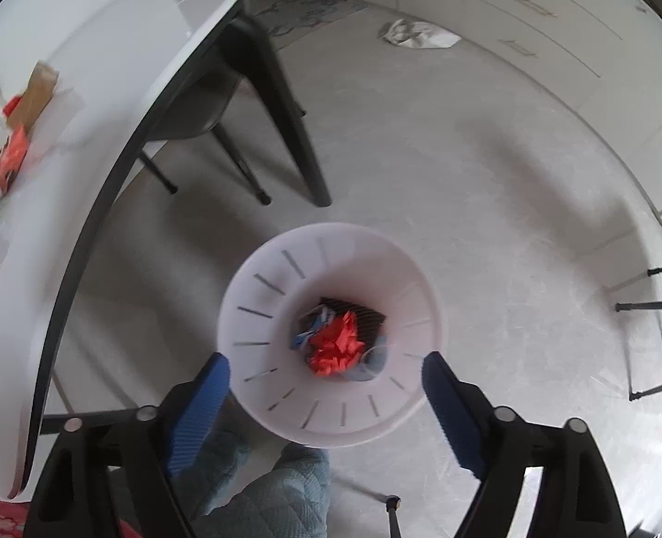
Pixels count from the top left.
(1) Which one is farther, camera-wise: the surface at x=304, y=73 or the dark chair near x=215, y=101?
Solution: the surface at x=304, y=73
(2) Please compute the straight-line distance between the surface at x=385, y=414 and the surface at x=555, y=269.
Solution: approx. 90.5 centimeters
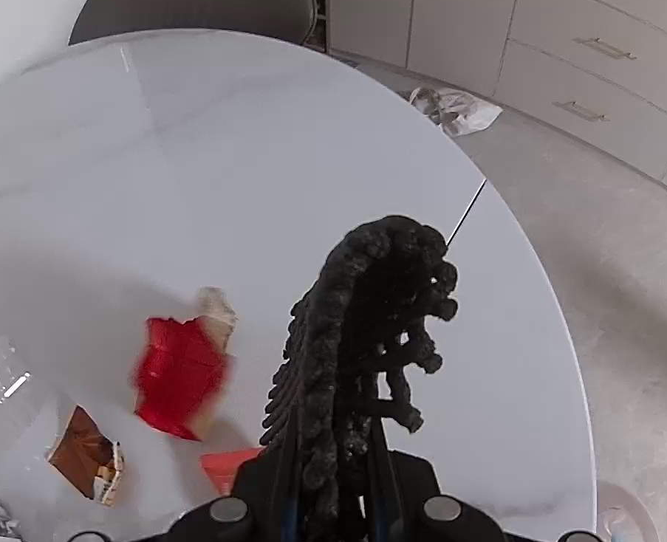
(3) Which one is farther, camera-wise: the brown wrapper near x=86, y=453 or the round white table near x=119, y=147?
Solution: the round white table
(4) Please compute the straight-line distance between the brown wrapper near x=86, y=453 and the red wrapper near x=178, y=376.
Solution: approx. 9.3 centimeters
